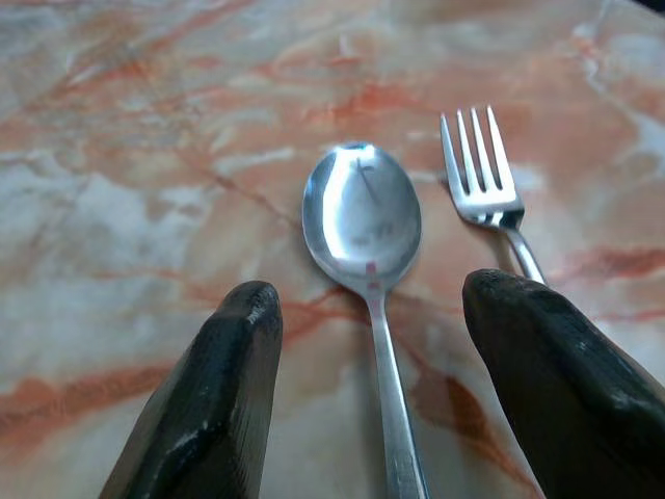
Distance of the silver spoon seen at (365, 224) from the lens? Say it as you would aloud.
fourteen centimetres
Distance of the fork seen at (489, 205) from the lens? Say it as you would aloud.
fifteen centimetres
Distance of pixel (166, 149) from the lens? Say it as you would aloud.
twenty-one centimetres
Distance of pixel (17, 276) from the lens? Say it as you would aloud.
sixteen centimetres
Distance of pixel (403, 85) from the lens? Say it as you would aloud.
twenty-one centimetres
